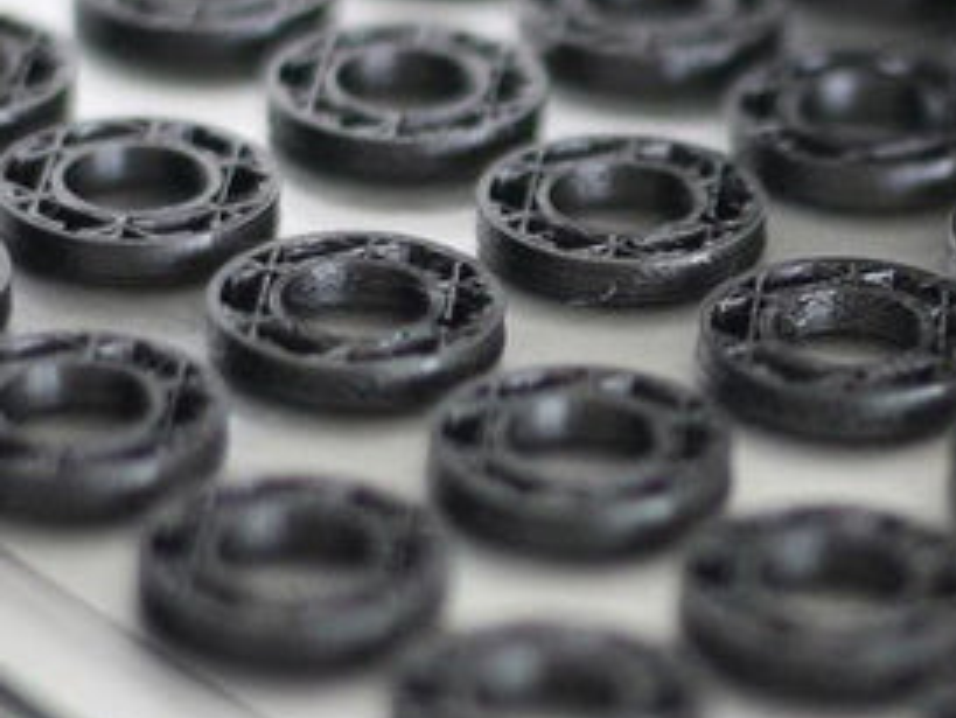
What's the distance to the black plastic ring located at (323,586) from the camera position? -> around 14.9 inches
